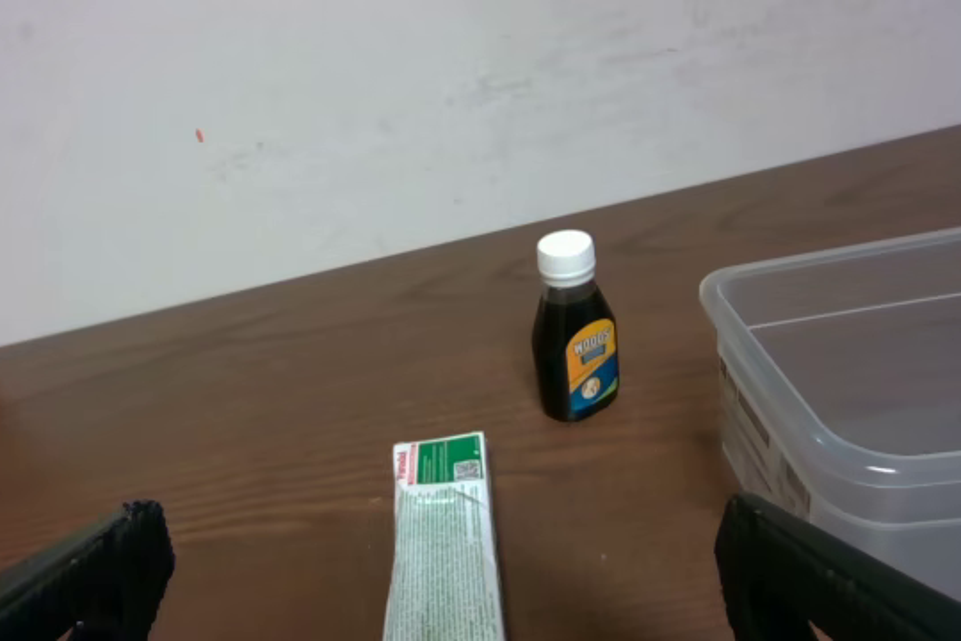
> Gripper needs to go left or right to reach the small dark bottle?
right
> The container located at (855,326), left of the hand or right of it?
right
